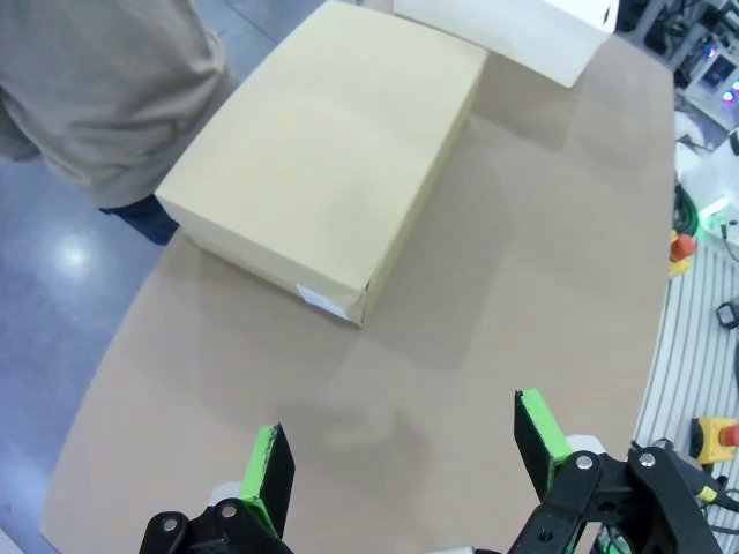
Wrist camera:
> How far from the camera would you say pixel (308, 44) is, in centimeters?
40.8
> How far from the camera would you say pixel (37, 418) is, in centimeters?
111.6
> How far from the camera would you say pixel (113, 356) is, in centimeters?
40.6
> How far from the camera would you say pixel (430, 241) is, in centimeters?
47.7
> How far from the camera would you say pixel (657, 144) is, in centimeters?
57.6
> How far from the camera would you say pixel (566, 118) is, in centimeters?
56.6
